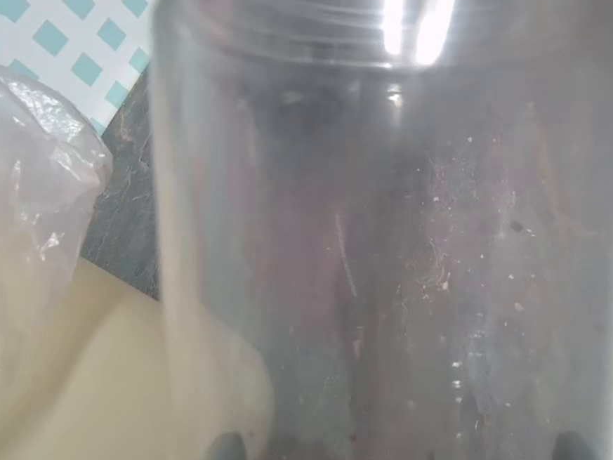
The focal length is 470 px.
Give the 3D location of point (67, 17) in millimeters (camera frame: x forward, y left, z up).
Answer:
(648, 293, 254)

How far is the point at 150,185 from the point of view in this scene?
54.1cm

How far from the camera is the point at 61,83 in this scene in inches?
25.72

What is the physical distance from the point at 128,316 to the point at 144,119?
419mm

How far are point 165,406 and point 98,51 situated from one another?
56.0cm

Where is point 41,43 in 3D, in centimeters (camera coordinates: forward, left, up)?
(63.0, 31.1, 21.5)

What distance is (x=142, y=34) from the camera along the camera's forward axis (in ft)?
2.382

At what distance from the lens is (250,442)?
8.7 centimetres

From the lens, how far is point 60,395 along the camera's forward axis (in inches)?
8.38

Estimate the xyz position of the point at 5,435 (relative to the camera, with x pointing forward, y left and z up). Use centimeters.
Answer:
(19.7, 10.3, -6.7)

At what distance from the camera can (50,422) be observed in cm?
21.0

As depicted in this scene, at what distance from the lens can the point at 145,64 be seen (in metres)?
0.734

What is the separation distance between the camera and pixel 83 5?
0.663 meters

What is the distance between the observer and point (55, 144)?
0.623 feet
